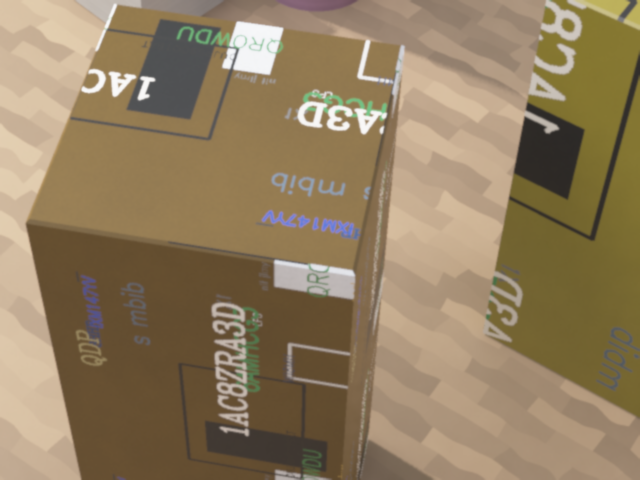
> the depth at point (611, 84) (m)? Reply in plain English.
The camera sees point (611, 84) at a depth of 0.412 m.
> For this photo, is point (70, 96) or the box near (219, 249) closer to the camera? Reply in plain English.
Comparing how far point (70, 96) and the box near (219, 249) are from the camera, the nearer is the box near (219, 249).
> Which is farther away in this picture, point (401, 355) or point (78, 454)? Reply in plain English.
For point (401, 355) versus point (78, 454), the deeper object is point (401, 355).
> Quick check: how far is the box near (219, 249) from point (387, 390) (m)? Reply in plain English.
The actual distance between the box near (219, 249) and point (387, 390) is close to 0.214 m.
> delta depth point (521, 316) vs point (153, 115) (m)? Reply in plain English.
The distance from the camera to point (521, 316) exceeds that to point (153, 115) by 0.172 m.
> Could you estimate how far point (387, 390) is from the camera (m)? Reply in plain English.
Seen from the camera, point (387, 390) lies at a depth of 0.516 m.
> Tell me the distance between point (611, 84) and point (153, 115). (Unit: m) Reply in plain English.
The actual distance between point (611, 84) and point (153, 115) is close to 0.144 m.
